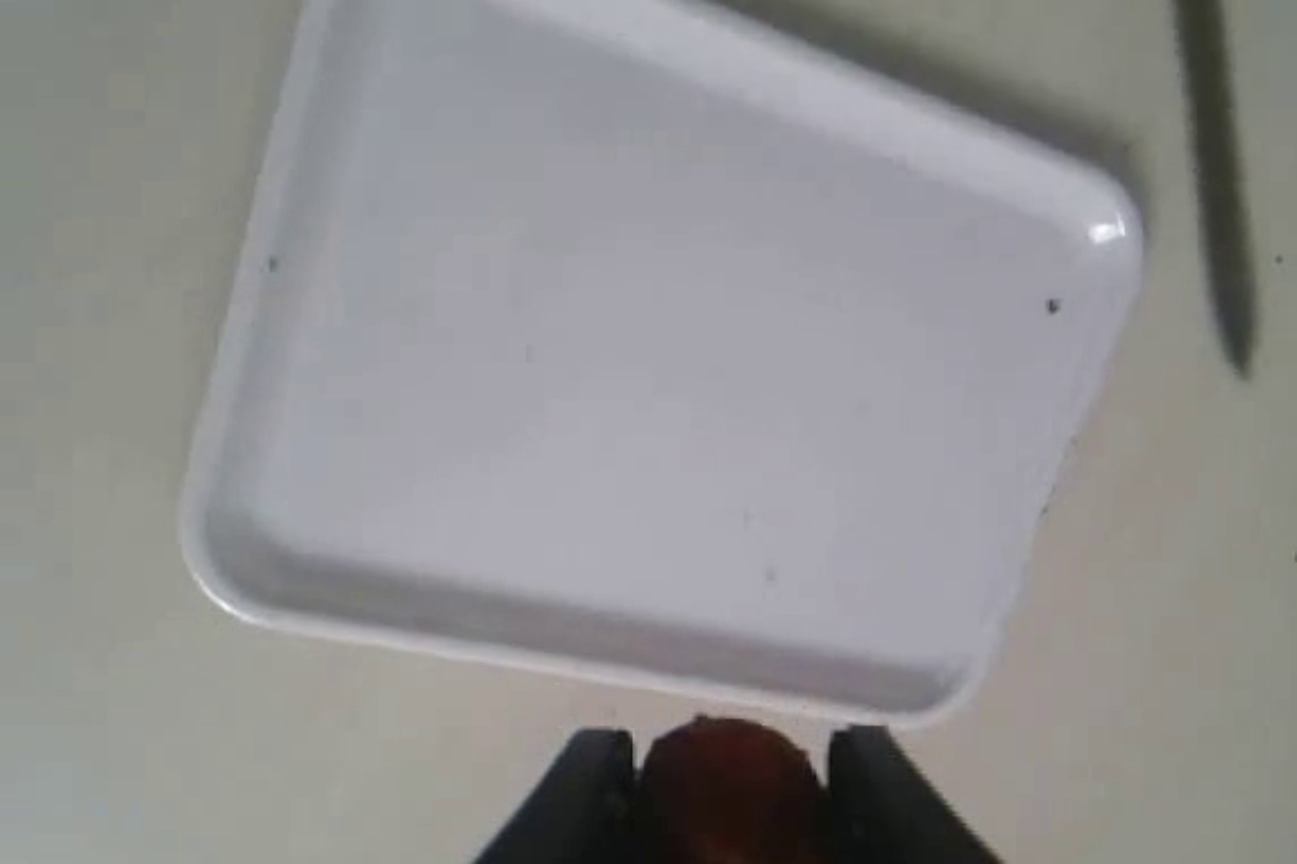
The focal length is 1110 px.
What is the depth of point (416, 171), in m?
0.295
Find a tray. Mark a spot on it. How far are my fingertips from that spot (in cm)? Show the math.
Where the fingertips would meet: pixel (736, 812), depth ≈ 12.0 cm
Tray: pixel (663, 352), depth ≈ 33.1 cm
Ahead = object depth − fingertip depth = 33.1 − 12.0 = 21.1 cm
Right of the fingertips ≈ -1.9 cm
Down from the fingertips ≈ -7.7 cm
Total distance = √(ahead² + right² + down²) = √(21.1² + (-1.9)² + (-7.7)²) = 22.5 cm
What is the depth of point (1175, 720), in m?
0.450
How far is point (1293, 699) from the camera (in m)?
0.470
